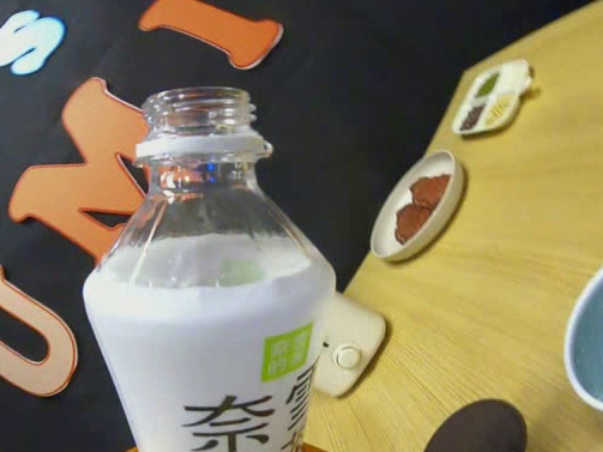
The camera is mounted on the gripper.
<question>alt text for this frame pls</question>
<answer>A wrist-camera view of a tabletop with a bottle up close, dishes on a light wood surface, and large orange letters on a black background.</answer>
<question>How far off is the surface at (206,148) from whoever took this picture?</question>
<answer>roughly 82 mm</answer>
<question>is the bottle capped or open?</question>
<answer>It's open, with no cap on the threaded neck.</answer>
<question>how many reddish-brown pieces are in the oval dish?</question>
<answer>Two pieces</answer>
